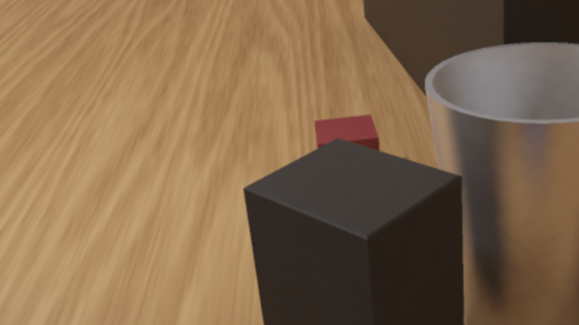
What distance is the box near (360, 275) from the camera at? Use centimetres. 26.7 centimetres
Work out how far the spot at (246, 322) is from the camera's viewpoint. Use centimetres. 37.5 centimetres
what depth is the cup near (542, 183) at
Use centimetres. 28.6 centimetres
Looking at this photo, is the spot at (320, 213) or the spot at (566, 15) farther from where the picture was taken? the spot at (566, 15)
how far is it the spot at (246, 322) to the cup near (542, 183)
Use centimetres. 15.9 centimetres
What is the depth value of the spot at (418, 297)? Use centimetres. 28.8 centimetres
